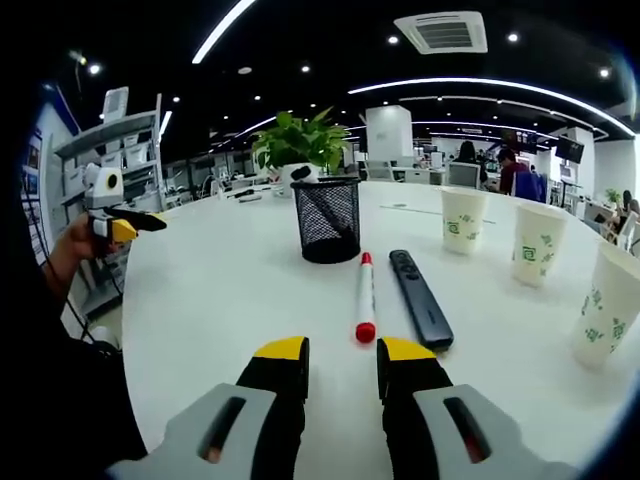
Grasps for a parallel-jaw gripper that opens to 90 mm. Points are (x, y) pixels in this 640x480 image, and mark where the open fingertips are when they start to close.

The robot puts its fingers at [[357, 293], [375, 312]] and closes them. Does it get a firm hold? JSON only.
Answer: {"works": false, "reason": "too_narrow"}

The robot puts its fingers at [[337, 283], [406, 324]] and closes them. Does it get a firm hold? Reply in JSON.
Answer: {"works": false, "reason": "blocked"}

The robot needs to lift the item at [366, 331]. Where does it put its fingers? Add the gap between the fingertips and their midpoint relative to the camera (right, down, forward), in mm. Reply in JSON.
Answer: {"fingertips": [[348, 291], [384, 290]], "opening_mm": 35, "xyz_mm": [28, 44, 193]}

